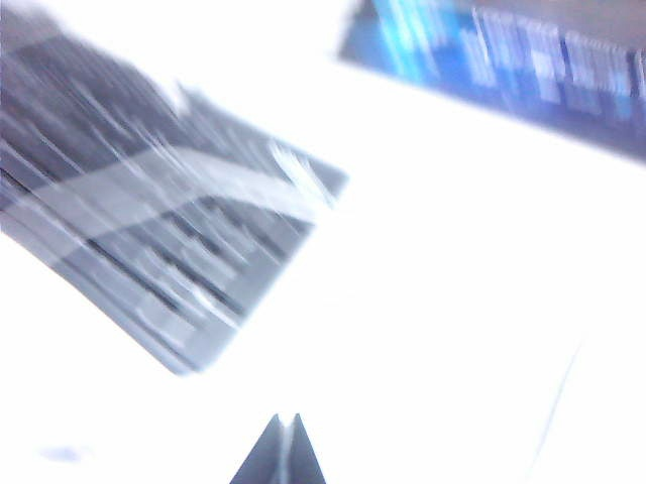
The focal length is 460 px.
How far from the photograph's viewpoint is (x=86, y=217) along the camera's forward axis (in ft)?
0.922

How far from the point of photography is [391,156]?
25.3cm

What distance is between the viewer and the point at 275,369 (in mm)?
236

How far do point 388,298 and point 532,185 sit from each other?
93 millimetres

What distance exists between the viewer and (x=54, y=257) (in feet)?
0.920

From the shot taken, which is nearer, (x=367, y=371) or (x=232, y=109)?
(x=367, y=371)

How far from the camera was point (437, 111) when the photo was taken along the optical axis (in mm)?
255

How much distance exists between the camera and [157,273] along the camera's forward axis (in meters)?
0.262

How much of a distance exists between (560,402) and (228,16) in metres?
0.299

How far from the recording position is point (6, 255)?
292 millimetres

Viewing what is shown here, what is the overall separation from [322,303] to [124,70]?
0.693ft

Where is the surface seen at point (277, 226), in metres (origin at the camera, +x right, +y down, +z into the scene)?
(-0.029, -0.008, 0.256)

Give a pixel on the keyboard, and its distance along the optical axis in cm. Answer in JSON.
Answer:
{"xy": [152, 232], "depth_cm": 26.9}

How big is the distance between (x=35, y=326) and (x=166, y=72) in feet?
0.583

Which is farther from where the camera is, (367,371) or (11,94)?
(11,94)

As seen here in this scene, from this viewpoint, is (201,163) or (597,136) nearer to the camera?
(597,136)

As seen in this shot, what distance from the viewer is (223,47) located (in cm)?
30.4

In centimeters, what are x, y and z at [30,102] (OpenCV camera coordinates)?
(-19.9, -9.3, 30.8)
